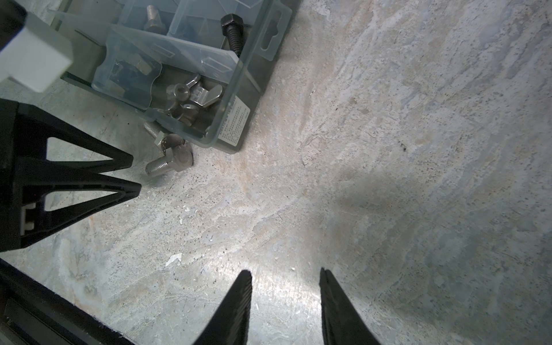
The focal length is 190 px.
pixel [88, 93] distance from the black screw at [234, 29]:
25.4 centimetres
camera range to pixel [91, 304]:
21.8 centimetres
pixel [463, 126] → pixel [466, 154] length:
2.0 centimetres
